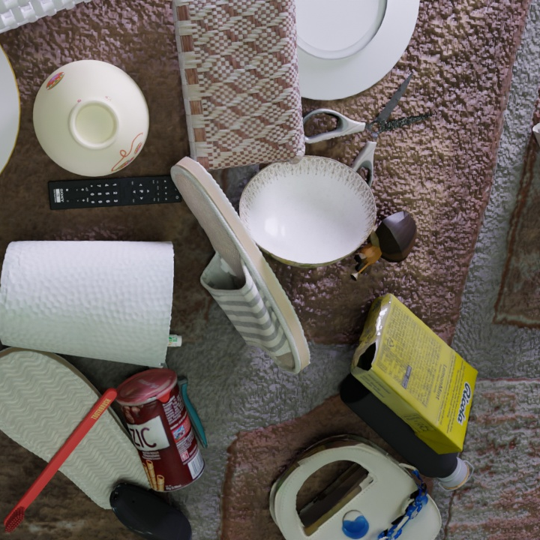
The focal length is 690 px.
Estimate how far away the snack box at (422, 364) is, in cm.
83.4
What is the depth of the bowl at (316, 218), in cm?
75.1
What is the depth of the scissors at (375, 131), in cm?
78.1
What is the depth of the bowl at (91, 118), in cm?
67.9
